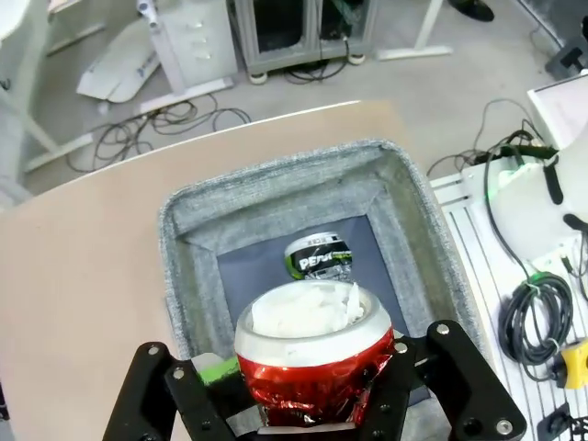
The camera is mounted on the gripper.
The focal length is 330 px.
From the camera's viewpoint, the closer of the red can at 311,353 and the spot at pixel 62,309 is the red can at 311,353.
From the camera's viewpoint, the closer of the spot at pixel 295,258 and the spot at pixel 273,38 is the spot at pixel 295,258.
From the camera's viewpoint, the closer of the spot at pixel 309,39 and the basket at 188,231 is the basket at 188,231.
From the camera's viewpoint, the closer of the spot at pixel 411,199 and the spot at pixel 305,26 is the spot at pixel 411,199.
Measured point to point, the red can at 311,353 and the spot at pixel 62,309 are 14 in apart.
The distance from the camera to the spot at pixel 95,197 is 14 in.
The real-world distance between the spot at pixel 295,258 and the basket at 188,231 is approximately 4 in.
